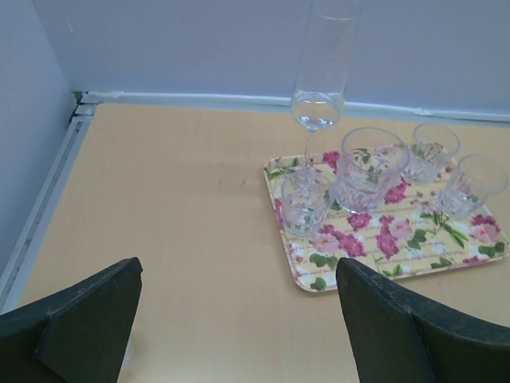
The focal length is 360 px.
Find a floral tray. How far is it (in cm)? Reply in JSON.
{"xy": [406, 239], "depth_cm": 47.6}
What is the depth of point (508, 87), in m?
0.60
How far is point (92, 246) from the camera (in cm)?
45.3
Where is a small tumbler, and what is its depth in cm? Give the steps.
Location: (477, 178)
Edges: (456, 167), (483, 204)
Size in pixels = sqrt((483 - 456)^2 + (204 - 167)^2) = 46 px
Real size ≈ 6.1 cm
Depth = focal length * real size / size in pixels = 360 * 6.1 / 46 = 47.7 cm
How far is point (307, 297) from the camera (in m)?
0.43
